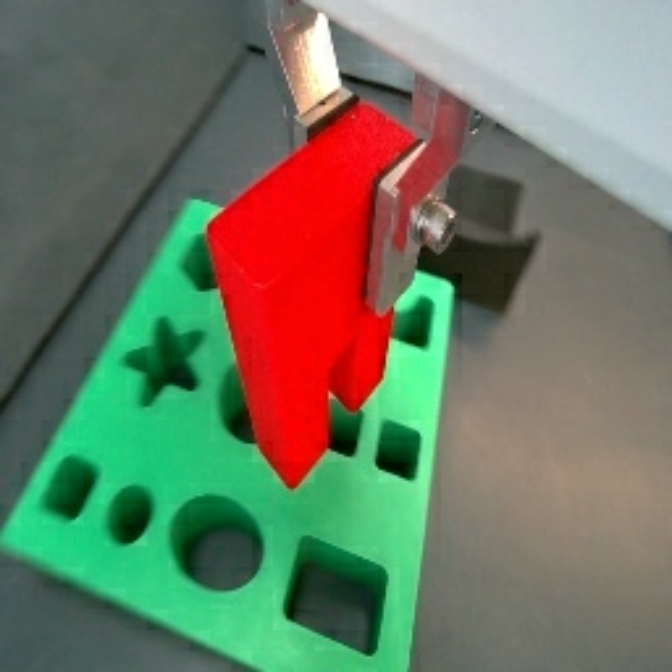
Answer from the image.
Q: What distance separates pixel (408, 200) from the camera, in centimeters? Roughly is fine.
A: 11cm.
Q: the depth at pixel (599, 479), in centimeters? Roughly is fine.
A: 31cm.
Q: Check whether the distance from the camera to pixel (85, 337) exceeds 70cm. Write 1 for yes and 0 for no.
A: 0
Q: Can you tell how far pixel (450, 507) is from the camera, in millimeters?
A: 299mm.
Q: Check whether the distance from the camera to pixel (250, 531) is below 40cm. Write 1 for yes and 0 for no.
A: 1
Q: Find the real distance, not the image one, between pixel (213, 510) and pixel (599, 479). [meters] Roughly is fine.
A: 0.29m.
